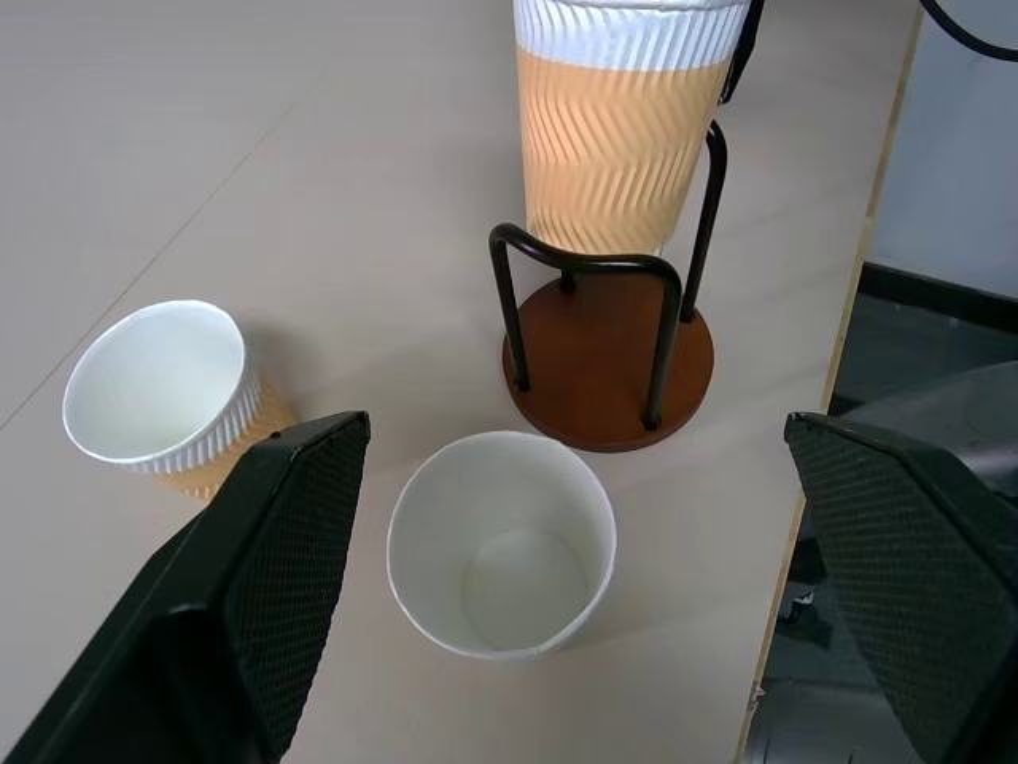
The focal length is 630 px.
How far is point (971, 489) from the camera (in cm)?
7.1
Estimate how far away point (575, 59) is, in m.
0.165
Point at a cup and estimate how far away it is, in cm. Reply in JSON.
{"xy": [167, 397], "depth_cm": 28.0}
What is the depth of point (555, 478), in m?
0.229
